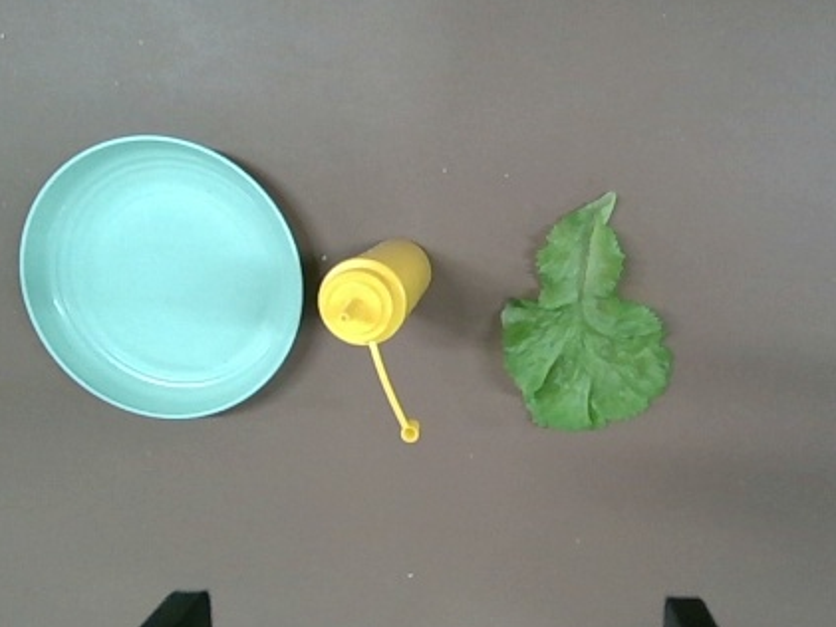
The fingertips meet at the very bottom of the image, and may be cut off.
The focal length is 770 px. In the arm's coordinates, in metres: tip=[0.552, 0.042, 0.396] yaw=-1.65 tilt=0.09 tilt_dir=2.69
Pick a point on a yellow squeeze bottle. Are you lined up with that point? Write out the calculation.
Yellow squeeze bottle: at (374, 290)
Where the gripper would land: (491, 309)
Gap right in the picture: about -0.057 m
Gap up in the picture: about 0.036 m
Picture right, in the arm's axes = (cos(yaw), sin(yaw)) = (cos(-1.65), sin(-1.65)) = (-0.079, -0.997)
Picture up, in the arm's axes = (-sin(yaw), cos(yaw)) = (0.997, -0.079)
Move = gap right * picture right + gap up * picture up = -0.057 * (-0.079, -0.997) + 0.036 * (0.997, -0.079) = (0.040, 0.054) m
New position = tip + move = (0.552, 0.042) + (0.040, 0.054) = (0.592, 0.096) m
Distance to move = sqrt(0.040^2 + 0.054^2) = 0.067 m
Lined up (within 0.02 m)? 0.067 >= 0.02, so no
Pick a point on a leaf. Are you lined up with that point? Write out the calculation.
Leaf: at (584, 352)
Where the gripper would land: (491, 309)
Gap right in the picture: about 0.066 m
Gap up in the picture: about -0.030 m
Picture right, in the arm's axes = (cos(yaw), sin(yaw)) = (cos(-1.65), sin(-1.65)) = (-0.079, -0.997)
Picture up, in the arm's axes = (-sin(yaw), cos(yaw)) = (0.997, -0.079)
Move = gap right * picture right + gap up * picture up = 0.066 * (-0.079, -0.997) + (-0.030) * (0.997, -0.079) = (-0.035, -0.063) m
New position = tip + move = (0.552, 0.042) + (-0.035, -0.063) = (0.517, -0.021) m
Distance to move = sqrt((-0.035)^2 + (-0.063)^2) = 0.072 m
Lined up (within 0.02 m)? 0.072 >= 0.02, so no
